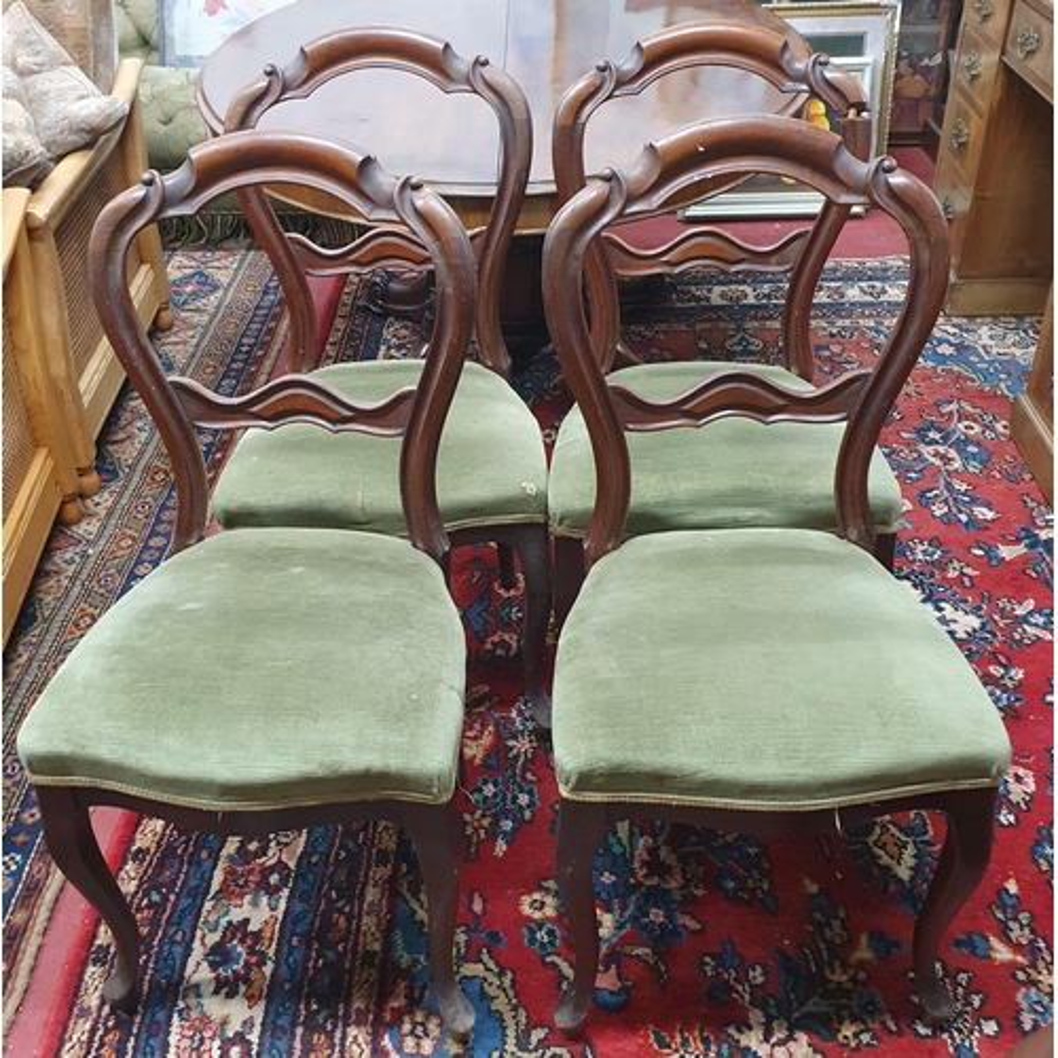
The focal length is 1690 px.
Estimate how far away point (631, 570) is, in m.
1.792
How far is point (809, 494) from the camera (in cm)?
192.4
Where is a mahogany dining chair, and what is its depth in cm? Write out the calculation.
Location: (754, 606)
Opposite edges: (716, 123), (925, 1018)
Apparent size = √((925 - 716)² + (1018 - 123)²) = 919 px
Physical size ≈ 88.8 cm
Depth = focal length × physical size / apparent size = 1690 × 88.8 / 919 = 163.3 cm
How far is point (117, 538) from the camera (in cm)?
254.8
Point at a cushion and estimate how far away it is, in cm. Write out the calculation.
Location: (760, 678)
Opposite edges: (557, 657), (993, 707)
Apparent size = √((993 - 557)² + (707 - 657)²) = 439 px
Physical size ≈ 42.1 cm
Depth = focal length × physical size / apparent size = 1690 × 42.1 / 439 = 162.1 cm
